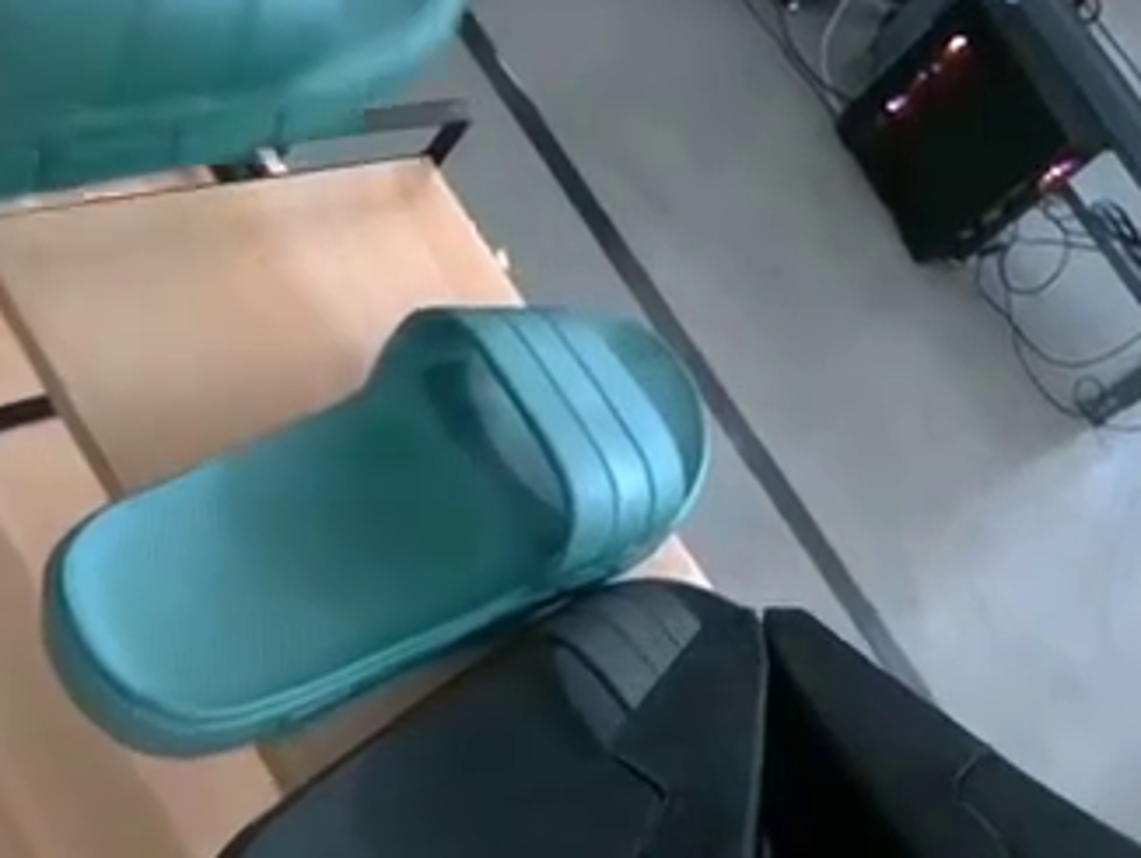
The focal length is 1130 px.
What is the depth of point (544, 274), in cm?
209.6
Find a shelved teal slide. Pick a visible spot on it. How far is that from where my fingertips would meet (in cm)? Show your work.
Where the fingertips would meet: at (773, 656), depth ~ 10.9 cm
Shelved teal slide: at (365, 530), depth ~ 36.5 cm
Ahead = object depth - fingertip depth = 36.5 - 10.9 = 25.6 cm
Right of the fingertips ~ -10.7 cm
Down from the fingertips ~ 0.3 cm
Straight-line distance = sqrt(ahead**2 + right**2 + down**2) = sqrt(25.6**2 + (-10.7)**2 + 0.3**2) = 27.7 cm
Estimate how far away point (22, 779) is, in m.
0.430
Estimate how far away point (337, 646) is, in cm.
33.4
